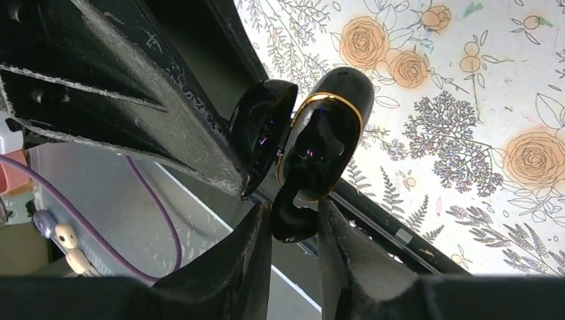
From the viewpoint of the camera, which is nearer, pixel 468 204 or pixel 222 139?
pixel 222 139

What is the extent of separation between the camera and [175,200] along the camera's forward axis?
1.718 ft

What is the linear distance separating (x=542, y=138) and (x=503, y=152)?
2.5cm

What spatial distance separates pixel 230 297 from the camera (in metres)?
0.064

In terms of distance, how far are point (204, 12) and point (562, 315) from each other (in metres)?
0.124

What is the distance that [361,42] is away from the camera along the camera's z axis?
297 millimetres

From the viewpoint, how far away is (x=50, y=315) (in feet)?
0.107

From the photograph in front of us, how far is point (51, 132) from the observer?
13.2 centimetres

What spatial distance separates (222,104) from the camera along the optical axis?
14.7 centimetres

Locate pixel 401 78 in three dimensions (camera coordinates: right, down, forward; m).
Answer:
(0.089, -0.061, 0.288)

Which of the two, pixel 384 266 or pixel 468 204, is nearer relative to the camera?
pixel 384 266

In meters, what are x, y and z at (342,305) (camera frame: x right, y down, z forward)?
(0.009, 0.023, 0.061)

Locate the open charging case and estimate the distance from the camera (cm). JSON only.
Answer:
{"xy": [327, 132], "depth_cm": 12.3}

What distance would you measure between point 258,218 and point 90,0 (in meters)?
0.073

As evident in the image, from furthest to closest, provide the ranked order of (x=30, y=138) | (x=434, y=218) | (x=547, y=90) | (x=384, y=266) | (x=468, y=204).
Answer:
(x=30, y=138)
(x=434, y=218)
(x=468, y=204)
(x=547, y=90)
(x=384, y=266)

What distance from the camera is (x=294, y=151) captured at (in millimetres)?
131

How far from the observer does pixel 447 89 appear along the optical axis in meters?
0.270

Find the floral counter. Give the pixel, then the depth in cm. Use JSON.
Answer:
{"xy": [541, 47], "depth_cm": 22.9}

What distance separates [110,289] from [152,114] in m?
0.097
